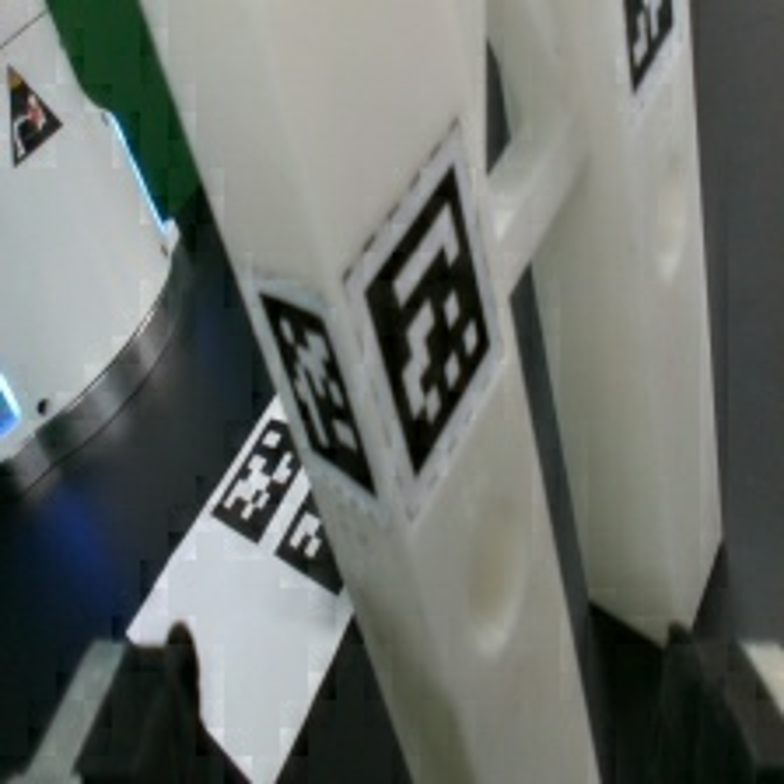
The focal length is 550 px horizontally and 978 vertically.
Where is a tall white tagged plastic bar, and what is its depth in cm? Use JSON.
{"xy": [621, 288], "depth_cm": 13.1}
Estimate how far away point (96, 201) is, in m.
0.433
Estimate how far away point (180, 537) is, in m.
0.311
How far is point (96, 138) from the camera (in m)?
0.440
